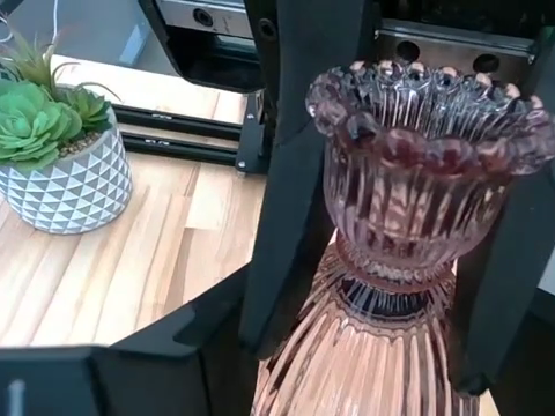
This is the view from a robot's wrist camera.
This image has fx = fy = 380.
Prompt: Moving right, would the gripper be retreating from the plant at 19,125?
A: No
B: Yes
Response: B

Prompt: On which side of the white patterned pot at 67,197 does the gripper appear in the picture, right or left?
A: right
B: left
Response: A

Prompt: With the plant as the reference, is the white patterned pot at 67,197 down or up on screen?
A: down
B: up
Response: A

